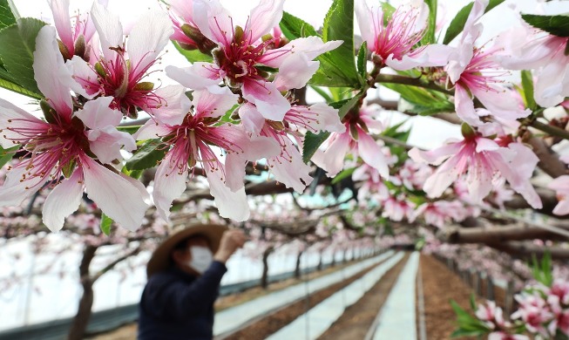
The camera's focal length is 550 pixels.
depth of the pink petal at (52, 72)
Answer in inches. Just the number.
5
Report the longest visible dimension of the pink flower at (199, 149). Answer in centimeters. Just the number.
4
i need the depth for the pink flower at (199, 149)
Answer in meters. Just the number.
0.15
